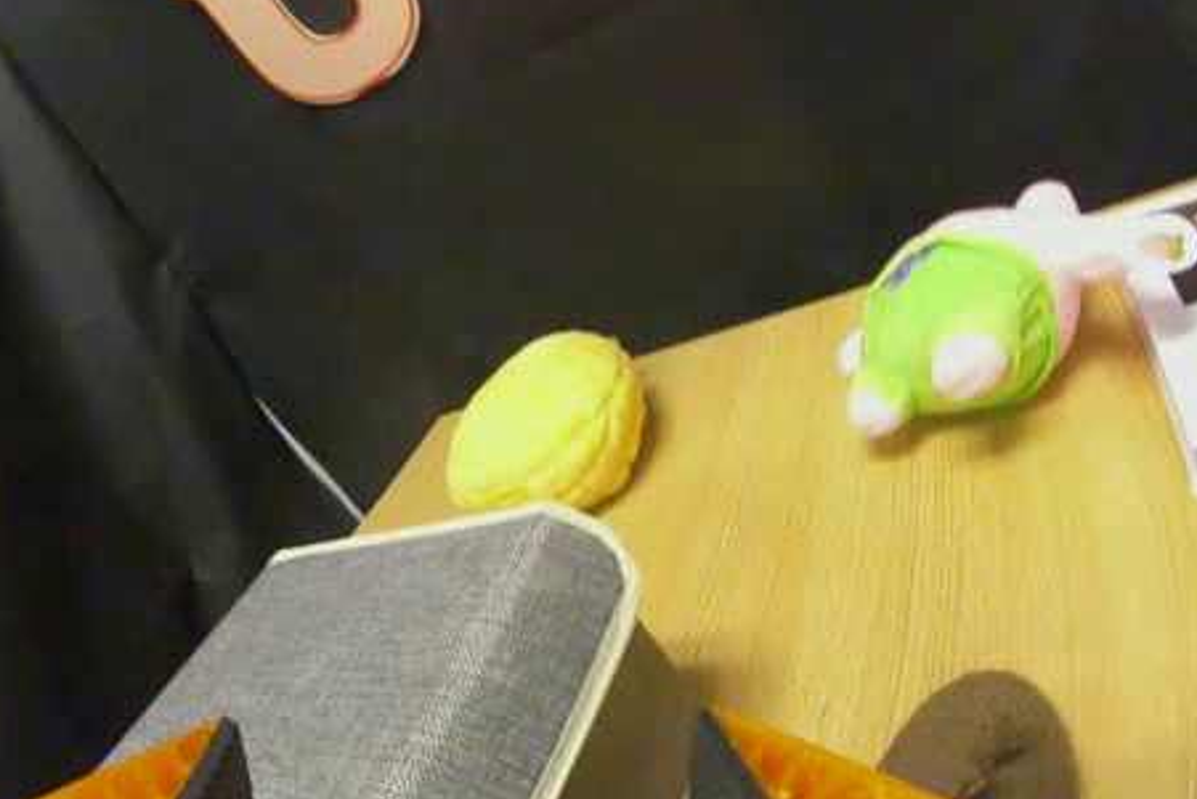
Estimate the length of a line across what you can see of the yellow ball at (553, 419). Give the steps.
Physical size ≈ 13.7 cm
Edges: (458, 422), (644, 417)
Size in the image = √((644 - 458)² + (422 - 417)²) = 186 px
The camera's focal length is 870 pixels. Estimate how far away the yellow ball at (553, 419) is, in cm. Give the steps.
Distance from the camera = focal length · physical size / size in the image = 870 · 13.7 / 186 = 64.1 cm
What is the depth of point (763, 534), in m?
0.501
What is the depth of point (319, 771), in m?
0.255
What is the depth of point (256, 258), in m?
1.115
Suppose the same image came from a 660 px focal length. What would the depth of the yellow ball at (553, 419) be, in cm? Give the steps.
Distance from the camera = focal length · physical size / size in the image = 660 · 13.7 / 186 = 48.6 cm
